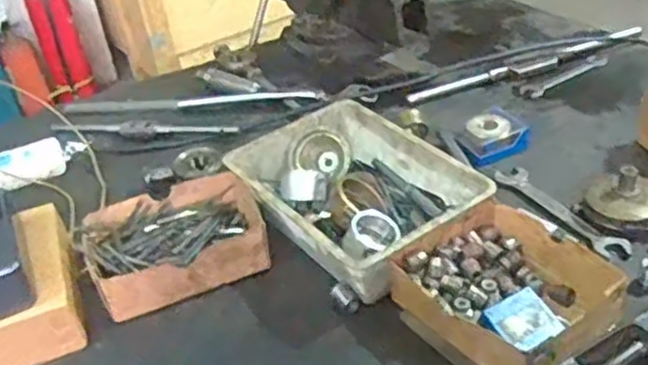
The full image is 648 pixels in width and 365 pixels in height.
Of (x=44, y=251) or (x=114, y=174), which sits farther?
(x=114, y=174)

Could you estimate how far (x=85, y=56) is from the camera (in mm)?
2389

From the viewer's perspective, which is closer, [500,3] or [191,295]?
[191,295]

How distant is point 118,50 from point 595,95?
6.346ft

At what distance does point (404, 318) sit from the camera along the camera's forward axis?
648 millimetres

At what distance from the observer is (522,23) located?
1149mm

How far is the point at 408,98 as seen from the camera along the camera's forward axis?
3.185 ft

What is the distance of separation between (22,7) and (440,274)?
206.1 cm

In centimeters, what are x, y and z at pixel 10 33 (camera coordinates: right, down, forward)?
(-96.4, -45.9, 221.5)

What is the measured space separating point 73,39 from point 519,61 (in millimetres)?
1748

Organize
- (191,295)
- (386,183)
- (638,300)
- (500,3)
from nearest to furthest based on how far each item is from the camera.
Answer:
1. (638,300)
2. (191,295)
3. (386,183)
4. (500,3)

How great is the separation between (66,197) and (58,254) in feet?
0.65

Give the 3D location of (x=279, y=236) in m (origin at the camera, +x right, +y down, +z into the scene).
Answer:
(-0.046, 0.057, 0.754)

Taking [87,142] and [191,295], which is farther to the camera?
[87,142]

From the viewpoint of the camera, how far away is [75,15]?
7.693 feet

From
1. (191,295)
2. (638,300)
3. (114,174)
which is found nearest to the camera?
(638,300)

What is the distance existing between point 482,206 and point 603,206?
12.7 centimetres

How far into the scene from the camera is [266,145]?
78.6 cm

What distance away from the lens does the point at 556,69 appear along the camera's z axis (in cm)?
99.0

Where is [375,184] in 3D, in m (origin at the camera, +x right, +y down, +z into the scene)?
(0.055, 0.002, 0.754)

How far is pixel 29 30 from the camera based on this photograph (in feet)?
7.46

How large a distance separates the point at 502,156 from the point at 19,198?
56.9cm

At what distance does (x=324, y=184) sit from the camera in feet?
2.42
